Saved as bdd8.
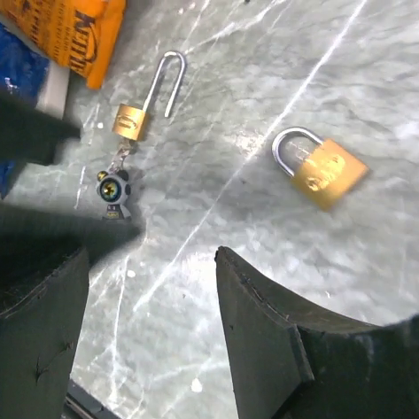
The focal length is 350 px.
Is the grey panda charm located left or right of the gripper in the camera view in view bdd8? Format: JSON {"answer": "left"}
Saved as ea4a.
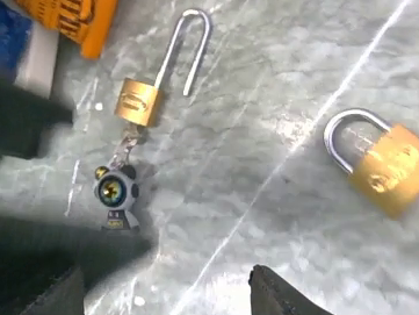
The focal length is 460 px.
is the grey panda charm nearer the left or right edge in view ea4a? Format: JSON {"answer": "left"}
